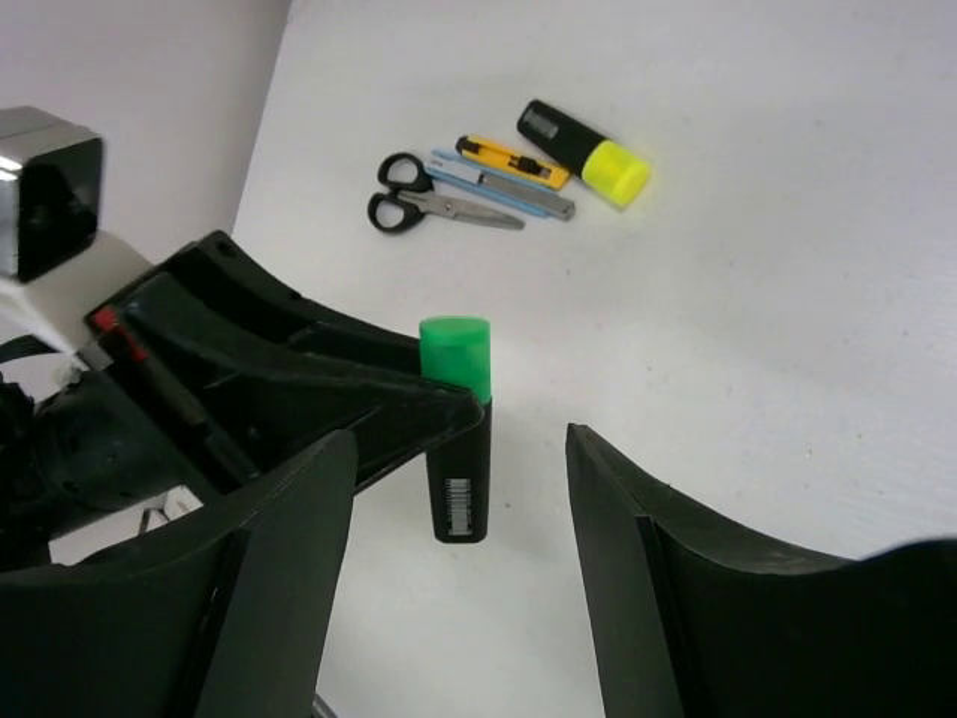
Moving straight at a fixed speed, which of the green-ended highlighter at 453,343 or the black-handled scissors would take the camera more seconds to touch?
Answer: the black-handled scissors
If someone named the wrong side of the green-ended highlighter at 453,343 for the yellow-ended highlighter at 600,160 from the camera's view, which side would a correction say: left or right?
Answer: right
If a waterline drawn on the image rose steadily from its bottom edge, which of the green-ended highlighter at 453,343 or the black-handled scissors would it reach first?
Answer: the green-ended highlighter
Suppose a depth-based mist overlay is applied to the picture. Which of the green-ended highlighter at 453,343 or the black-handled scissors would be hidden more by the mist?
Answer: the black-handled scissors
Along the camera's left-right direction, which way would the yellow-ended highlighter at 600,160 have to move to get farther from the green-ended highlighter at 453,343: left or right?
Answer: right
